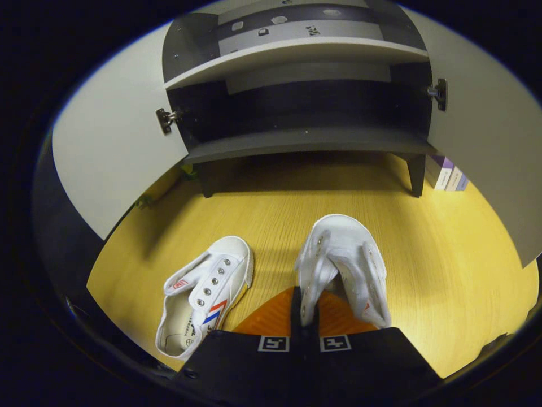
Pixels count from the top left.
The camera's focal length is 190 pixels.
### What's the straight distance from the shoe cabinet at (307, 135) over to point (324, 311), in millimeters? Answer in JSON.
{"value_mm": 288}

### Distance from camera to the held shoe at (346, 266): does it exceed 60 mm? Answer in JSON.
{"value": true}

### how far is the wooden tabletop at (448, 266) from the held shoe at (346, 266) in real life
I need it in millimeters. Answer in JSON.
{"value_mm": 211}

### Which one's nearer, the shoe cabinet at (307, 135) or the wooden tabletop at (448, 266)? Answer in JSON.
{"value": "wooden tabletop"}

